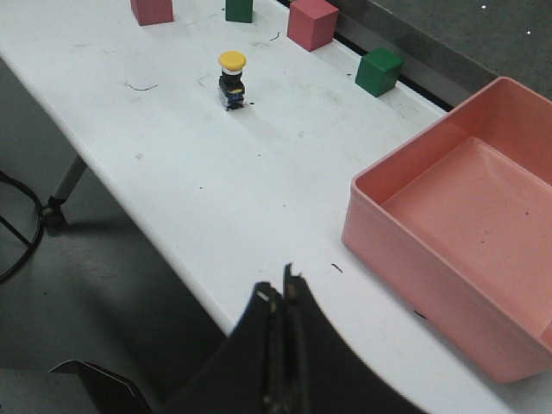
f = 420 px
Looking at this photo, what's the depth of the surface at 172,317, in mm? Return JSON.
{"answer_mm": 1173}
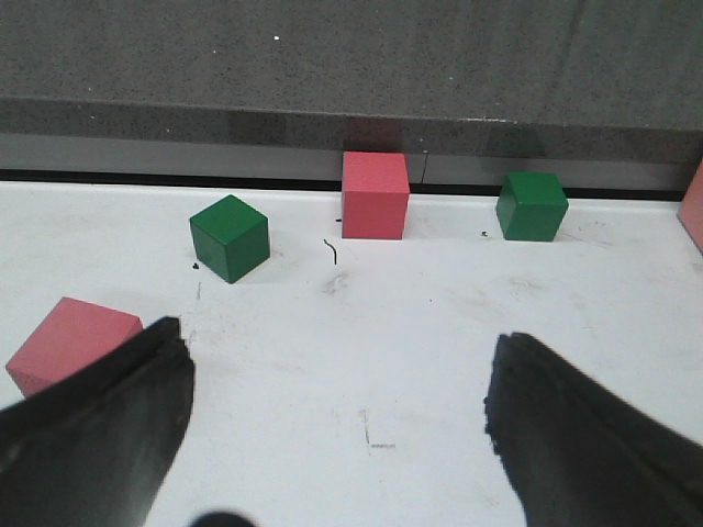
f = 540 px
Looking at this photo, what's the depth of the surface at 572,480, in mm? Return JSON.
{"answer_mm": 83}
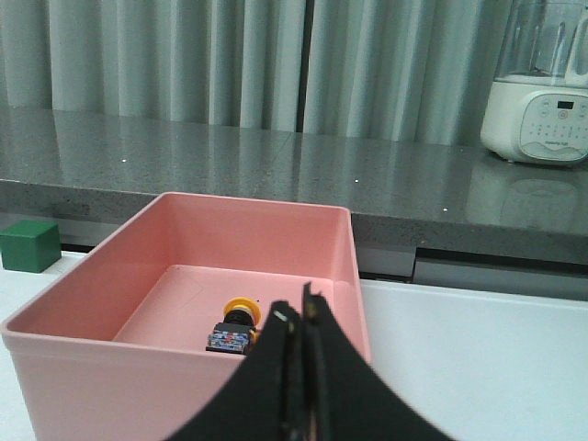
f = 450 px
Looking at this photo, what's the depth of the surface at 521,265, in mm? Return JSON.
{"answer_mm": 608}
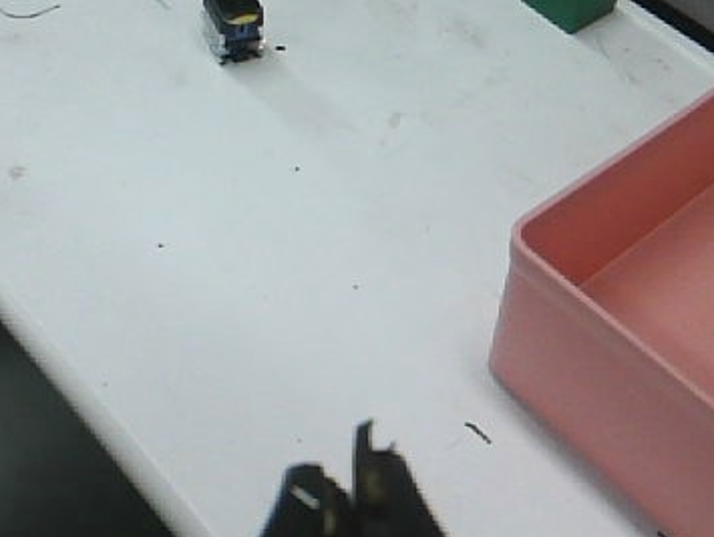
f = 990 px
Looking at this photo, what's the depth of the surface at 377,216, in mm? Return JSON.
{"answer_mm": 563}
